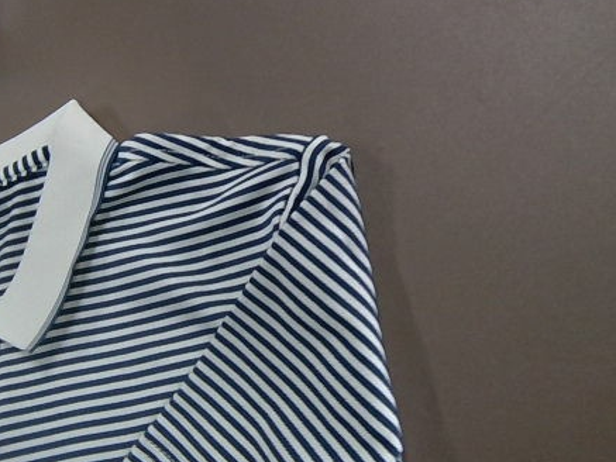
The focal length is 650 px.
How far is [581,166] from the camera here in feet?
0.854

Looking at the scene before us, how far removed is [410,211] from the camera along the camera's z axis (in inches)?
11.14

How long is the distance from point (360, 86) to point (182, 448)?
0.184 m

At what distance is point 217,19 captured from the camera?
1.112ft

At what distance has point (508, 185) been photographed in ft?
0.884

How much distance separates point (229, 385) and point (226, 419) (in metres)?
0.015

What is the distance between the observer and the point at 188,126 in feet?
1.094

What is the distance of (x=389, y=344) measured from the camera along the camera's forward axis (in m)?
0.276

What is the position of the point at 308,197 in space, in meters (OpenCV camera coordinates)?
(0.000, -0.014, 0.282)

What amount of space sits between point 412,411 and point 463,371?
0.087ft

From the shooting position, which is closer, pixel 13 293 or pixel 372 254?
pixel 372 254

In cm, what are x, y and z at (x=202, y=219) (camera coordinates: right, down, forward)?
(-5.1, -0.6, 31.2)

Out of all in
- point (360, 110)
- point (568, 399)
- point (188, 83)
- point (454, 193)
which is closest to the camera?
point (568, 399)

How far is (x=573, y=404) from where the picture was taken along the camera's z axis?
0.246 meters

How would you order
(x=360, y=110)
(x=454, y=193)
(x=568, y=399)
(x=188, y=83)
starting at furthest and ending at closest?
(x=188, y=83), (x=360, y=110), (x=454, y=193), (x=568, y=399)

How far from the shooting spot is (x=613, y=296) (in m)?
0.248

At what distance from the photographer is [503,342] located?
0.850 feet

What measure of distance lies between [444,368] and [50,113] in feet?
0.842

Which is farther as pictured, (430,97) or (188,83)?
(188,83)

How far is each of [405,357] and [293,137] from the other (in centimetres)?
11.0

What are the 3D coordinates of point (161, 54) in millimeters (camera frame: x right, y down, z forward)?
(-79, -96, 348)

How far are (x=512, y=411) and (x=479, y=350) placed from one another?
2.6cm

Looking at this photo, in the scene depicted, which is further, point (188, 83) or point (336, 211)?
point (188, 83)
